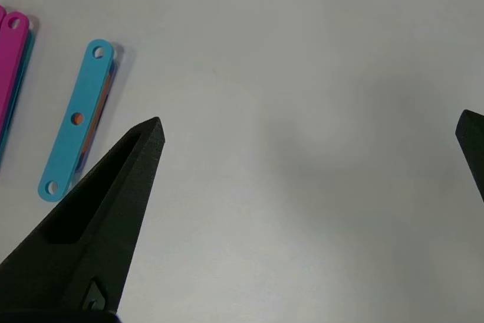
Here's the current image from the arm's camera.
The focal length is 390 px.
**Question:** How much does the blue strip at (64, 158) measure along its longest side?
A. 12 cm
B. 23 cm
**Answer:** A.

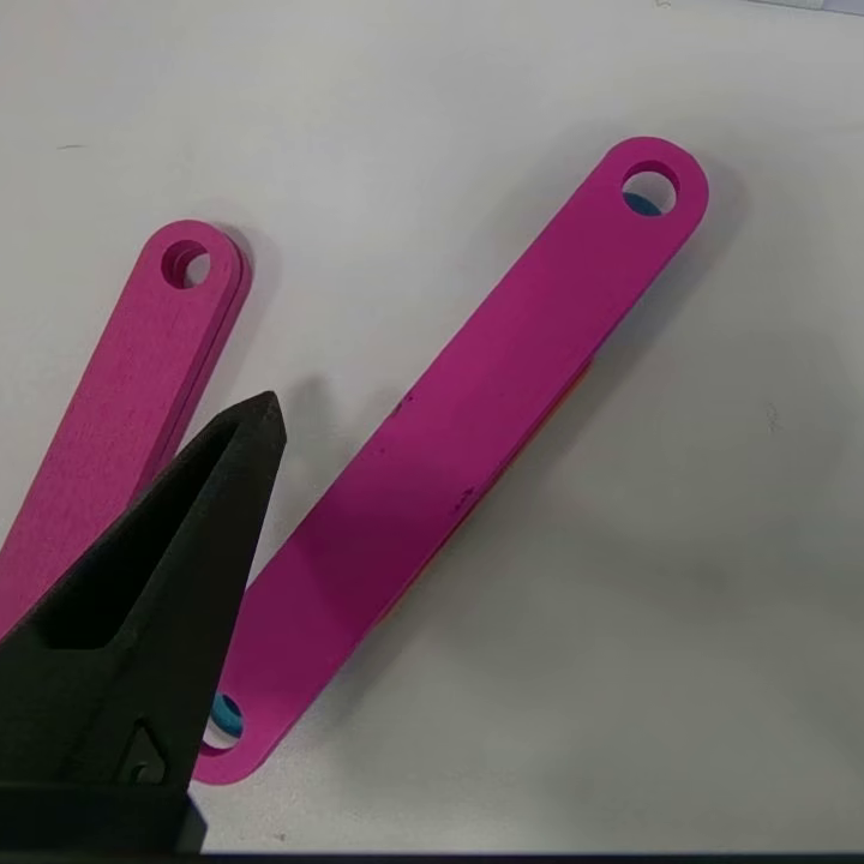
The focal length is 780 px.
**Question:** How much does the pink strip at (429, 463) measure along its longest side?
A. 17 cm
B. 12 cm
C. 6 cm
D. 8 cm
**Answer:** B.

